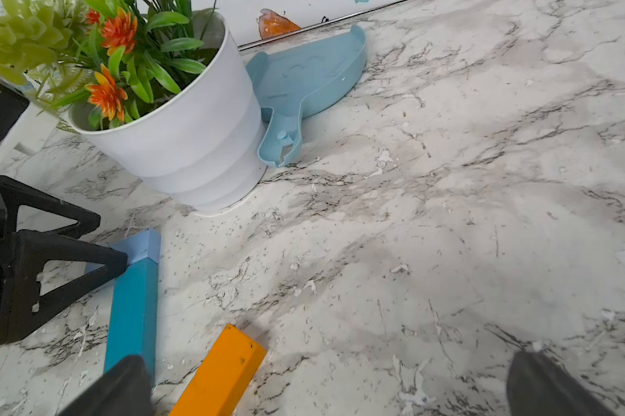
> how much do we translate the arm in the plane at right angles to the fingers to target the orange block at (199, 415)
Report lengths in inches.
left: 2.8 inches, down: 5.3 inches
> side-to-side offset of the light-blue block at (131, 337) from fingertips
Report lengths in inches.
left: 5.3 inches
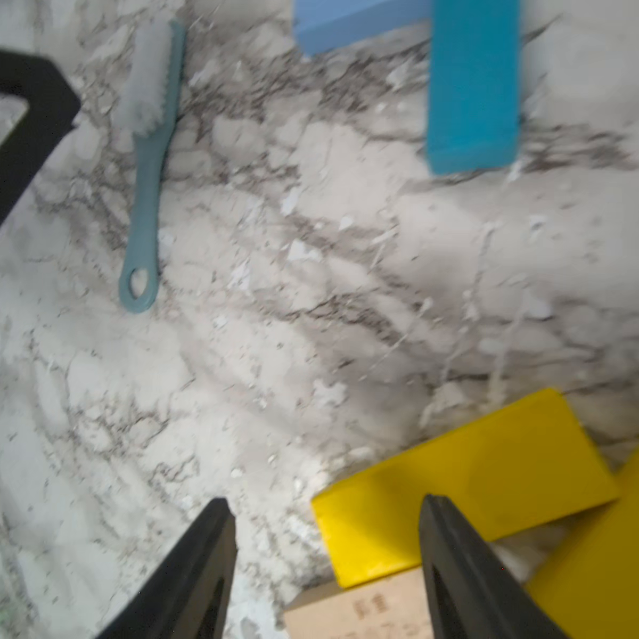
> how much do we translate the arm in the plane at right angles to the fingers to target the light-blue block at (473, 47)
Report lengths in inches.
right: 2.1 inches, up: 4.3 inches
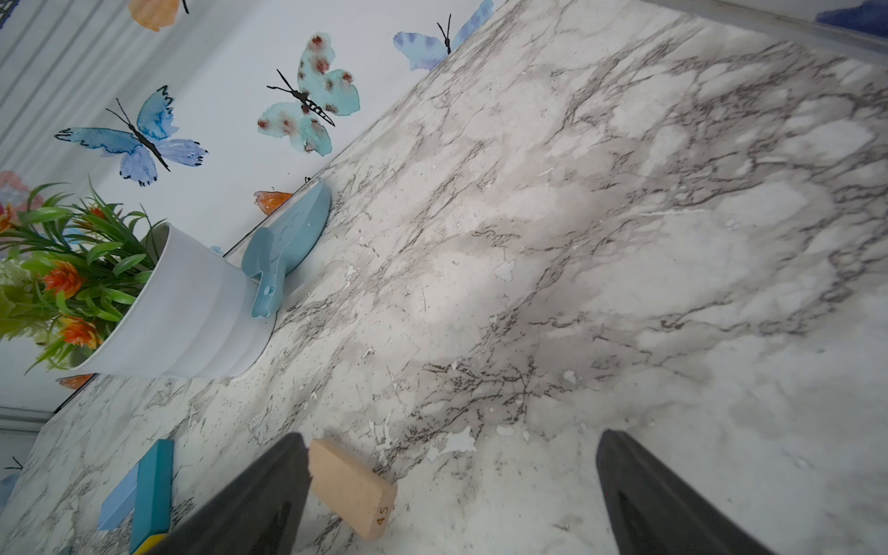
> how much do we translate the arm in the plane at right angles to the fingers to target the light-blue block at (118, 503)
Report lengths in inches.
left: 13.3 inches, down: 9.8 inches
